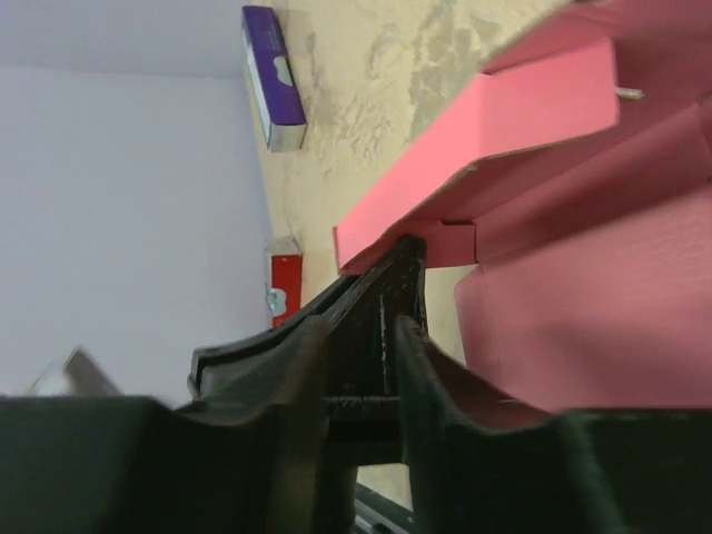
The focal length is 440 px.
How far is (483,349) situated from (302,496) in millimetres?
181

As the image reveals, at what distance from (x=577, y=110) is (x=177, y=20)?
0.771m

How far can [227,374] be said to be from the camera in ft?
0.557

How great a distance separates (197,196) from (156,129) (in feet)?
0.464

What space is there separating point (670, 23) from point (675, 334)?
0.101 meters

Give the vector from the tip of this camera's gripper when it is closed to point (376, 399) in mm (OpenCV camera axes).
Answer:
(7, 37, 40)

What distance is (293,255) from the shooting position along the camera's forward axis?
1.899 feet

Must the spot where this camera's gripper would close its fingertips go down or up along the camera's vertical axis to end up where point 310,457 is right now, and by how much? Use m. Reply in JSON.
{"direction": "down", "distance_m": 0.023}

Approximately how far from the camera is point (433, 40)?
252 mm

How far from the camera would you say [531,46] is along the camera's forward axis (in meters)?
0.095

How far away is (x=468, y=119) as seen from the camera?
0.111m

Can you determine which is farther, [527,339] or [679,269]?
[527,339]

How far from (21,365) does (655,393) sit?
74.0cm

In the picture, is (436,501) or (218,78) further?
(218,78)

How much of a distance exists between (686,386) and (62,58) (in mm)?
914

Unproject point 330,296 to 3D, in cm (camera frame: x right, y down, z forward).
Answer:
(-1.6, 1.1, 21.3)

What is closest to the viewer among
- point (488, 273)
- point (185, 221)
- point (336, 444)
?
point (336, 444)

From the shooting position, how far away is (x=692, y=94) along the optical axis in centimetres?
12.6

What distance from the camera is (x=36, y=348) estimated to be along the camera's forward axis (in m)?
0.615

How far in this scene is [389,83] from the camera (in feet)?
1.002

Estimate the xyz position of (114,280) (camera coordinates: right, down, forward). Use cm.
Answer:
(-38.8, 1.1, 67.1)

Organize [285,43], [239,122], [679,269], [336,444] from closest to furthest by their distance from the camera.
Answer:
[679,269]
[336,444]
[285,43]
[239,122]

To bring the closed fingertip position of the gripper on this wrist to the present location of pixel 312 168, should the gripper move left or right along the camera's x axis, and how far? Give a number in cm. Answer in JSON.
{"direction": "left", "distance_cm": 5.8}

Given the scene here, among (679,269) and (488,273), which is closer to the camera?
(679,269)

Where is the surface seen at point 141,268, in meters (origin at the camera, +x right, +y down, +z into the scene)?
(-0.353, -0.008, 0.689)

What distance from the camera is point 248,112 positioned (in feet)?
2.706

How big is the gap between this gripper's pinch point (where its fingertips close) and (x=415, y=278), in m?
0.073
